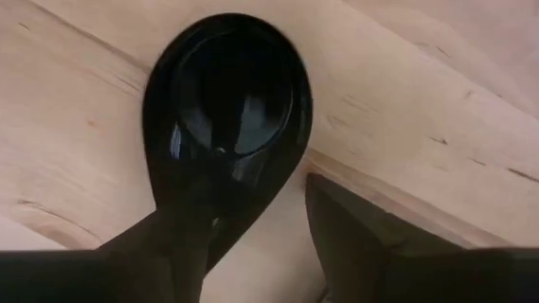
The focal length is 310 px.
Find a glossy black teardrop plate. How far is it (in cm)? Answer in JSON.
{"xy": [228, 99], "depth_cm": 9.8}
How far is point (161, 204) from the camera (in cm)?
11.6
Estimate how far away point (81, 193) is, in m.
0.125
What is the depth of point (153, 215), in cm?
7.2
